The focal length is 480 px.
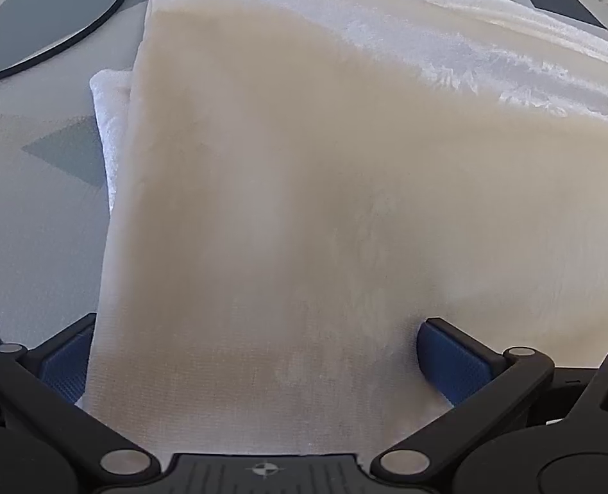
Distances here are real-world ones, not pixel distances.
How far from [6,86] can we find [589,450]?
0.26 m

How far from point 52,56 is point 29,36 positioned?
1.10 inches

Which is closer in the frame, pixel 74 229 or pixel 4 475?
pixel 4 475

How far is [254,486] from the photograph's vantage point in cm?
5.8

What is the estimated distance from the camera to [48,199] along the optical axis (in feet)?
0.56

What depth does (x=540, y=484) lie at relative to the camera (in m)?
0.06

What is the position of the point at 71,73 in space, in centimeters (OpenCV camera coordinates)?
(-11.4, -8.5, 20.4)

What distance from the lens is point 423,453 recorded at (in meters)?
0.07

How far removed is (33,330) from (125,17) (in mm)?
180

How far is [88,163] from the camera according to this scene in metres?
0.18

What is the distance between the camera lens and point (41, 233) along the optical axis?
16.4 cm

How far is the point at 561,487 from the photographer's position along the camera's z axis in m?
0.05

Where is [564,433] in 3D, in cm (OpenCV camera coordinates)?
(4.3, 3.1, 6.6)

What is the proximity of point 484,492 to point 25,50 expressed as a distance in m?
0.27

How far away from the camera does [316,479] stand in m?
0.06

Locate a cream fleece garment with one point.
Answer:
(389, 185)
